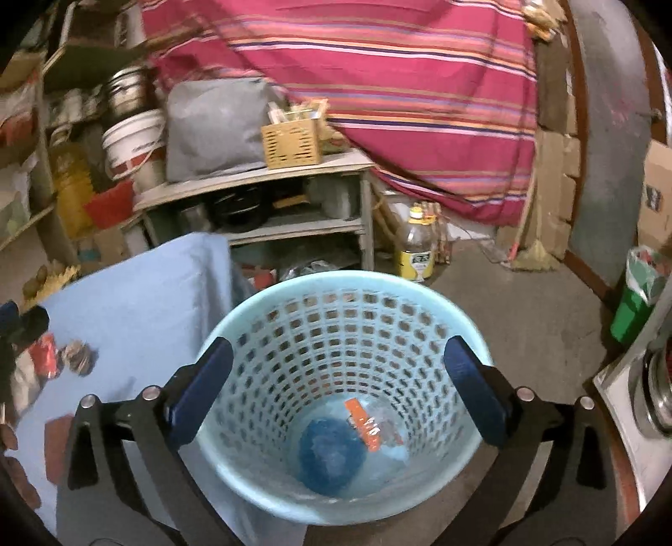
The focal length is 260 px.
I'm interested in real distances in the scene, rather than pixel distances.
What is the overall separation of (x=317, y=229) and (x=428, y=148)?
0.608 m

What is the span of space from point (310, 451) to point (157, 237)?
2.724 feet

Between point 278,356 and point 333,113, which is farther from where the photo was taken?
point 333,113

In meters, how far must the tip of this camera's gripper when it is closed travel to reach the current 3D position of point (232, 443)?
0.148

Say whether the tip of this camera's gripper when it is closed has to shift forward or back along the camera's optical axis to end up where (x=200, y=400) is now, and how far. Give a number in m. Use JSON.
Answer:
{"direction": "back", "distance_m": 0.054}

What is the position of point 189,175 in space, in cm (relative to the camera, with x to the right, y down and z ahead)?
(-54.8, -34.7, 82.1)

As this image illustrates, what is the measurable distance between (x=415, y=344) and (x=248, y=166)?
69.7 cm

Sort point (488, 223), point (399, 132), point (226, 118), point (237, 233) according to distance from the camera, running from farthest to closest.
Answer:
point (488, 223) → point (399, 132) → point (237, 233) → point (226, 118)

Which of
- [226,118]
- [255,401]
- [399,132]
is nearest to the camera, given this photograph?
[255,401]

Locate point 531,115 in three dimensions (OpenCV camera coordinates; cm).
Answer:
(100.4, -78.2, 86.6)

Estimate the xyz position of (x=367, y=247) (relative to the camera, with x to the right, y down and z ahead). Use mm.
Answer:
(98, -64, 795)

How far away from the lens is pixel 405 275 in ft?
3.368

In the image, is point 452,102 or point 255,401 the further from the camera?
point 452,102

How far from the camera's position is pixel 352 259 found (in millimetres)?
1036

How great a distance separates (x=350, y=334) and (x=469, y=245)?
1.255 metres

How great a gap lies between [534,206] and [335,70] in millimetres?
1183

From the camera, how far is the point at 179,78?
771 millimetres

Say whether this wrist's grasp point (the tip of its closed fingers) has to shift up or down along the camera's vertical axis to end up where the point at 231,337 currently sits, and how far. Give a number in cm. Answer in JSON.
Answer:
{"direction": "down", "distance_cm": 3.2}

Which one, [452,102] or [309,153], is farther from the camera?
[452,102]

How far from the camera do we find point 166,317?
0.281 meters

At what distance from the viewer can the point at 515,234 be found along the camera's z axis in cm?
120.0

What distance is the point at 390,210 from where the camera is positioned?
1070 mm

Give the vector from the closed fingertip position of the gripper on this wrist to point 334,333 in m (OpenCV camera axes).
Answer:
(-0.002, 0.050, 0.203)

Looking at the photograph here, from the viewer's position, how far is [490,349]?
0.744m

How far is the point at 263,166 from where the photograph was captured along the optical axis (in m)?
0.734

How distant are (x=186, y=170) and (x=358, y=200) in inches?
25.79

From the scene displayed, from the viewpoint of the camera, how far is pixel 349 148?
35.64 inches
